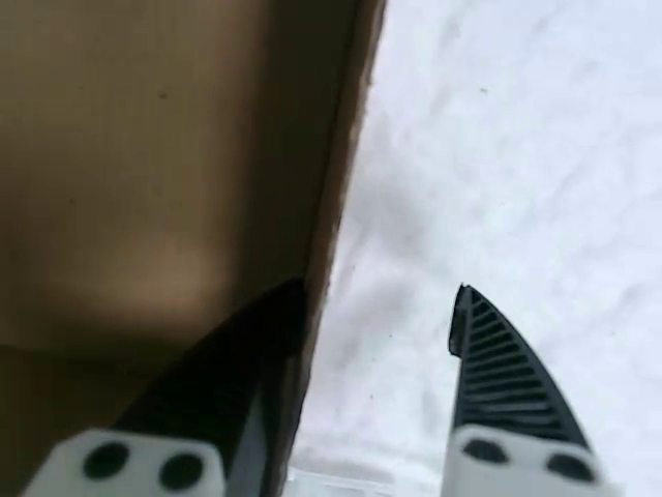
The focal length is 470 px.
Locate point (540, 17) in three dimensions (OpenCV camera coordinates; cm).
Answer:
(5.0, -5.8, 11.7)

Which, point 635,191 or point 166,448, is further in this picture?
point 635,191

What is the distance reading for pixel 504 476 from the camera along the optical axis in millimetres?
72

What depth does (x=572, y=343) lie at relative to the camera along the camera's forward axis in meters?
0.14

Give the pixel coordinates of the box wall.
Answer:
[334, 196]

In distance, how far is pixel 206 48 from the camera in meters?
0.12

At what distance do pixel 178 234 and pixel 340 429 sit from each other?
8.0 centimetres

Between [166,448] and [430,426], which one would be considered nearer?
[166,448]

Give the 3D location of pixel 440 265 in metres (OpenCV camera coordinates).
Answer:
(0.029, 0.005, 0.135)

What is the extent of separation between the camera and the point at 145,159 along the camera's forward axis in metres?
0.13

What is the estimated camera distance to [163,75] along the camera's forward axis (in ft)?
0.40

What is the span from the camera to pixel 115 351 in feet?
0.47

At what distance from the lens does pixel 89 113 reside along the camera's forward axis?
126 mm

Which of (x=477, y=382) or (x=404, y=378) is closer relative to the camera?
(x=477, y=382)

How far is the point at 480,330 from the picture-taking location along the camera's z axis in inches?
4.28

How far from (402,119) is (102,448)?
99 millimetres

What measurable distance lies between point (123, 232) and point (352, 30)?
0.08 meters

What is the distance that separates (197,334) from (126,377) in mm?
25
